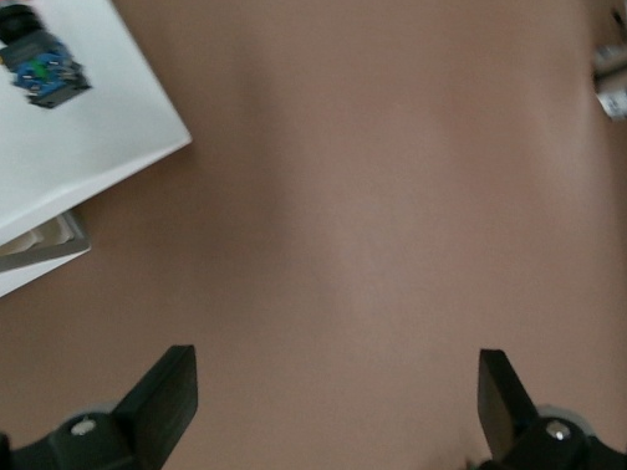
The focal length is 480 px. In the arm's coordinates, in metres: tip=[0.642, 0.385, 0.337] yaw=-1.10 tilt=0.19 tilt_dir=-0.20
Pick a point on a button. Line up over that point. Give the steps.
Button: pixel (23, 35)
Spot straight below the gripper: (322, 254)
Gap right in the picture: about -0.193 m
Gap up in the picture: about 0.163 m
Picture right, in the arm's axes = (cos(yaw), sin(yaw)) = (cos(-1.10), sin(-1.10)) = (0.454, -0.891)
Picture up, in the arm's axes = (-sin(yaw), cos(yaw)) = (0.891, 0.454)
Move = gap right * picture right + gap up * picture up = -0.193 * (0.454, -0.891) + 0.163 * (0.891, 0.454) = (0.058, 0.246) m
Target = tip + move = (0.642, 0.385) + (0.058, 0.246) = (0.700, 0.631) m
Length of the move = sqrt(0.058^2 + 0.246^2) = 0.253 m
Lined up already (within 0.02 m)? 0.253 >= 0.02, so no
